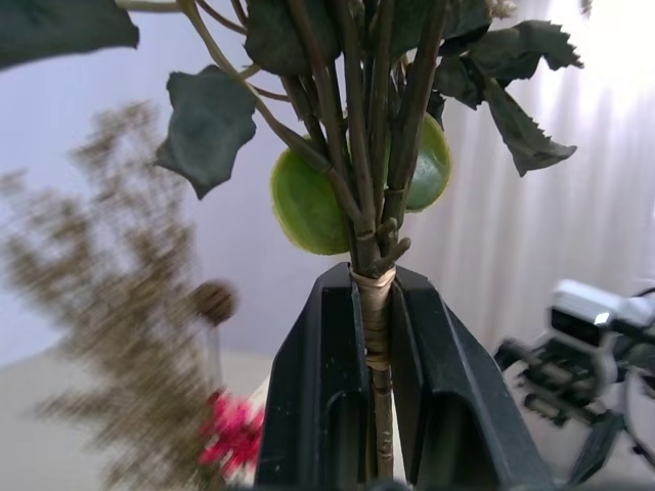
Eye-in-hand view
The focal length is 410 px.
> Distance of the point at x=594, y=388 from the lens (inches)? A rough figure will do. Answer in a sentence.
The camera sees the point at x=594, y=388 at a depth of 12 inches.
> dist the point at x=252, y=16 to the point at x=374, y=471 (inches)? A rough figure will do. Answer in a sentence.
The point at x=374, y=471 lies at a distance from the point at x=252, y=16 of about 4 inches.
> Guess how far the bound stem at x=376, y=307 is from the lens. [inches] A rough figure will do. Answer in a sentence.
Seen from the camera, the bound stem at x=376, y=307 lies at a depth of 3 inches.
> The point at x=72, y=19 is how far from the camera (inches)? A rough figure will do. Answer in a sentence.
The point at x=72, y=19 has a depth from the camera of 3 inches.
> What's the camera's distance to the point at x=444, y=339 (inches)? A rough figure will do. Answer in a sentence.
The z-distance from the camera to the point at x=444, y=339 is 3 inches.
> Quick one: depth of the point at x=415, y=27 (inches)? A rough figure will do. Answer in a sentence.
The camera sees the point at x=415, y=27 at a depth of 3 inches.
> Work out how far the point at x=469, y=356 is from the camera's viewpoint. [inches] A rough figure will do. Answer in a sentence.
The depth of the point at x=469, y=356 is 3 inches.
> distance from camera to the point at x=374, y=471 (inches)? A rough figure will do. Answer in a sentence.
The point at x=374, y=471 appears at a camera distance of 4 inches.
